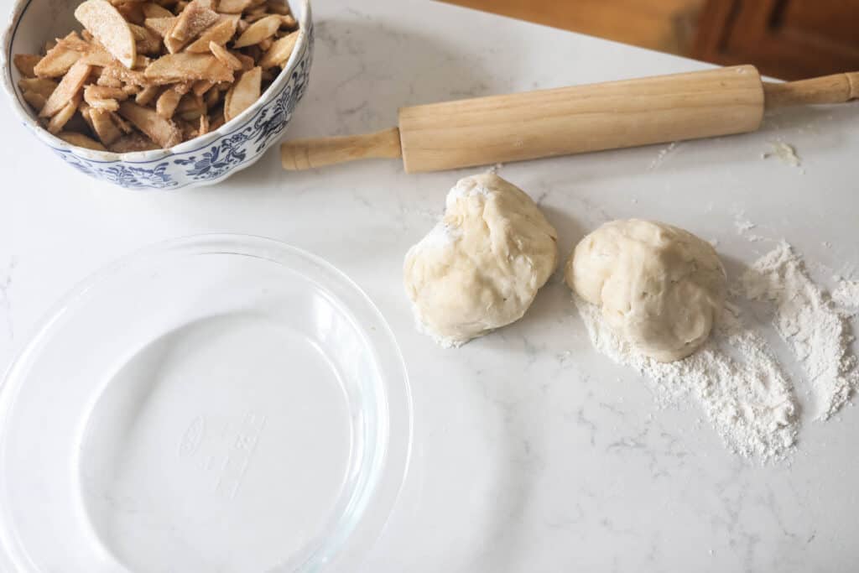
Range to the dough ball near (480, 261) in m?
0.744 m

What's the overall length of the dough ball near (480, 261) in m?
0.112 m

